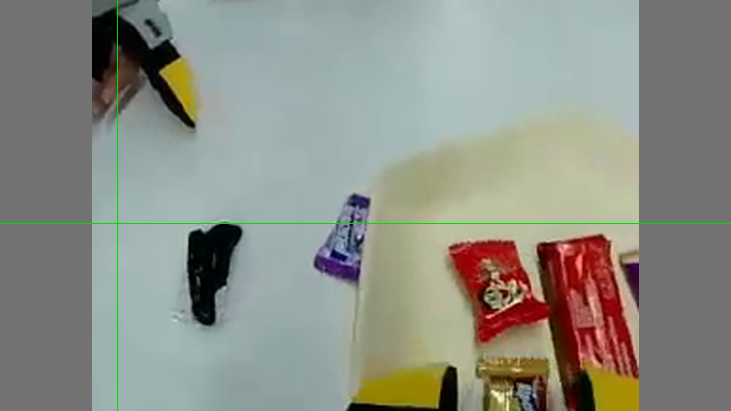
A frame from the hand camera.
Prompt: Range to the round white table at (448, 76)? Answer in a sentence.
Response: From the lens, the round white table at (448, 76) is about 0.278 meters away.

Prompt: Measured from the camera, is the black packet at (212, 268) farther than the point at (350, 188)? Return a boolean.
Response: False

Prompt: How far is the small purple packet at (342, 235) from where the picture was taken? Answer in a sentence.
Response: From the lens, the small purple packet at (342, 235) is about 0.186 meters away.

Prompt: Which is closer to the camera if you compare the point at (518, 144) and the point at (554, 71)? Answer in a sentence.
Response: Measured from the camera, the closer of the point at (518, 144) and the point at (554, 71) is the point at (518, 144).

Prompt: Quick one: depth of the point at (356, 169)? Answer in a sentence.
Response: Seen from the camera, the point at (356, 169) lies at a depth of 0.223 meters.

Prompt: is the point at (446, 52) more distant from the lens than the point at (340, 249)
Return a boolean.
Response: True

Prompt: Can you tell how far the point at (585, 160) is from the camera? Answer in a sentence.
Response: By my estimate, the point at (585, 160) is 0.195 meters from the camera.

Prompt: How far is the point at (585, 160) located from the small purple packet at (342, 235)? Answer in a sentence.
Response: As the crow flies, the point at (585, 160) to the small purple packet at (342, 235) is 0.137 meters.

